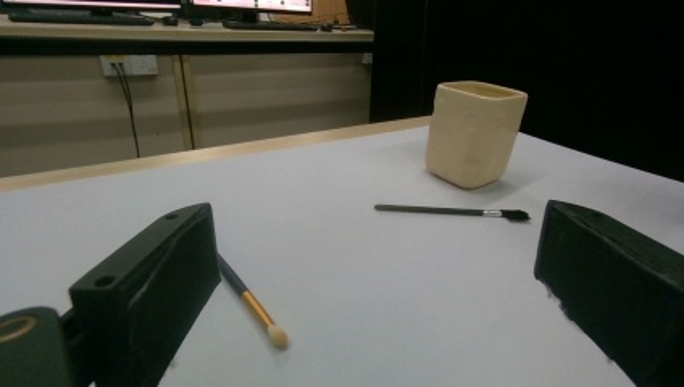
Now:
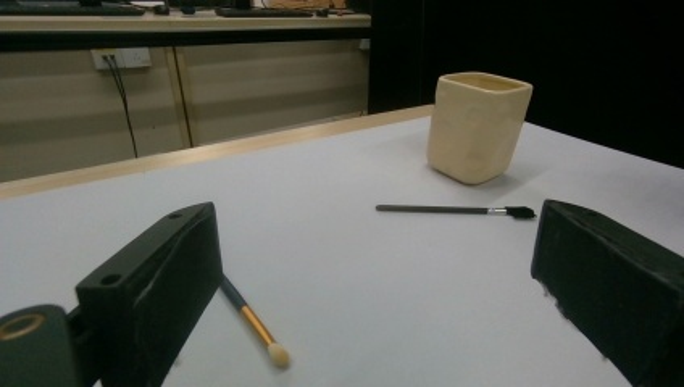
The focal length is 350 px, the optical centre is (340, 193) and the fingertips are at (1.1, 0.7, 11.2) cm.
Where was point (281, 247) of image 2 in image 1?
[281, 241]
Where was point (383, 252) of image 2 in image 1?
[380, 248]
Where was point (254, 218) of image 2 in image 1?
[254, 214]
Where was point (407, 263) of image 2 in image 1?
[404, 259]
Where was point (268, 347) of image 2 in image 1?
[268, 328]
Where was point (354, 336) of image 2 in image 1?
[351, 322]
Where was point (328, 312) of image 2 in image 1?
[326, 299]
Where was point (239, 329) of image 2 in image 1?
[240, 313]
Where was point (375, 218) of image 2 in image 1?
[373, 217]
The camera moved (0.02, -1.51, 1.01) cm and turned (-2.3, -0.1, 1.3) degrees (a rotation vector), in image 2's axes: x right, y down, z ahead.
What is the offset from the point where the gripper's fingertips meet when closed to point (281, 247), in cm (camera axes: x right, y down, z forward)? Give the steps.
Match in image 1: (281, 241)
Lens distortion: small
Corrected for the turn = (281, 241) rotated by (2.3, 0.1, -1.3) degrees = (283, 228)
Parallax in y = 228 - 247 = -19 px
Pixels from centre = 228 - 193 = 35 px
Depth = (focal length · move down - pixels from centre · move ahead) / parallax = (350 · (-1.51) - 35 · 1.01) / (-19) = (-528.5 - 35.35) / (-19) = -563.85 / (-19) = 29.7 cm
Right of the camera = (x - centre x) · depth / focal length = (281 - 340) · 29.7 / 350 = -5.0 cm
Down from the camera = (y - centre y) · depth / focal length = (247 - 193) · 29.7 / 350 = 4.6 cm
Offset = (right, down, depth) - fingertips = (-5.0, 4.6, 29.7) - (1.1, 0.7, 11.2) = (-6.1, 3.9, 18.5) cm
Would closing now pinch that exact spot? no
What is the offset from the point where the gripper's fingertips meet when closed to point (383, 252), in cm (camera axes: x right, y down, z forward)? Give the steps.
Match in image 1: (380, 248)
Lens distortion: small
Corrected for the turn = (380, 248) rotated by (2.3, 0.1, -1.3) degrees = (381, 233)
Parallax in y = 233 - 252 = -19 px
Pixels from centre = 233 - 193 = 40 px
Depth = (focal length · move down - pixels from centre · move ahead) / parallax = (350 · (-1.51) - 40 · 1.01) / (-19) = (-528.5 - 40.4) / (-19) = -568.9 / (-19) = 29.9 cm
Right of the camera = (x - centre x) · depth / focal length = (383 - 340) · 29.9 / 350 = 3.7 cm
Down from the camera = (y - centre y) · depth / focal length = (252 - 193) · 29.9 / 350 = 5.0 cm
Offset = (right, down, depth) - fingertips = (3.7, 5.0, 29.9) - (1.1, 0.7, 11.2) = (2.6, 4.3, 18.7) cm
Would closing now pinch that exact spot? no
